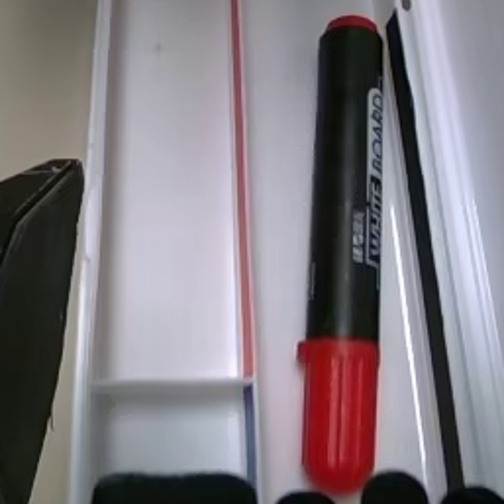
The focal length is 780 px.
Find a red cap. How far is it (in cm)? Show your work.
Pixel: (340, 387)
Opposite edges: (338, 340), (338, 493)
Size in pixels = 493 - 340 = 153 px
True size ≈ 3.2 cm
Depth = focal length × true size / size in pixels = 780 × 3.2 / 153 = 16.3 cm
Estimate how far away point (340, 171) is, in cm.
19.5
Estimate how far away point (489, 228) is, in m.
0.186
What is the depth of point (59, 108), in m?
0.205
